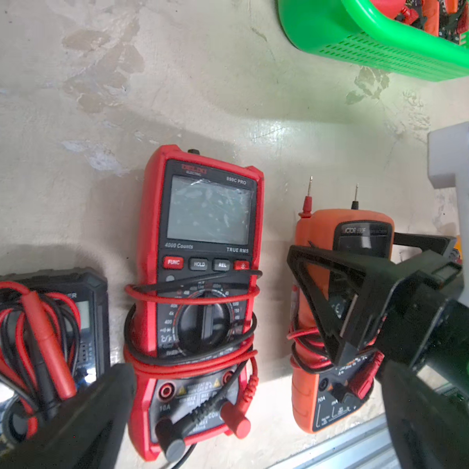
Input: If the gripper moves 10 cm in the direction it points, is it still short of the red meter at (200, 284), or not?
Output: Nope.
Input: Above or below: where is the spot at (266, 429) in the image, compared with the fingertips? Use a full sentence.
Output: The spot at (266, 429) appears below the fingertips in the image.
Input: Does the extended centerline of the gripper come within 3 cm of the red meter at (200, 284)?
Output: Nope.
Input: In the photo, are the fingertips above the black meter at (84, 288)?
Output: Nope.
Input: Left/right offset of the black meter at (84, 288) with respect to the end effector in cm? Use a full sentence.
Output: Measured sideways from the fingers, the position of the black meter at (84, 288) is 10.2 cm to the left.
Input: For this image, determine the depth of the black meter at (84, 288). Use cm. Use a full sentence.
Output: The z-distance from the camera to the black meter at (84, 288) is 15.3 cm.
